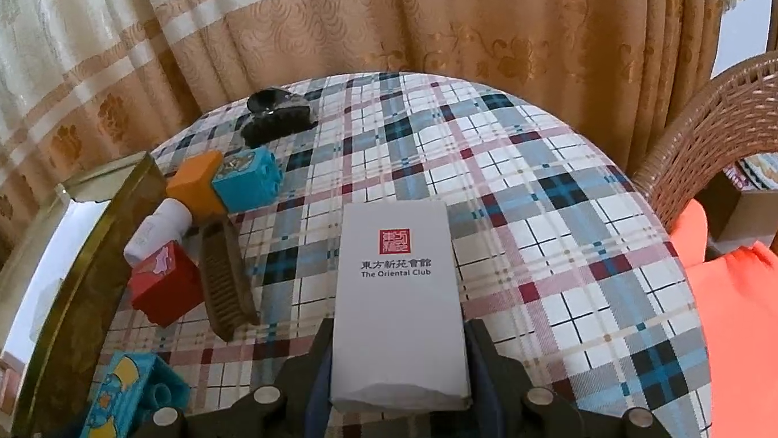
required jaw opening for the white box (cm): 3.9
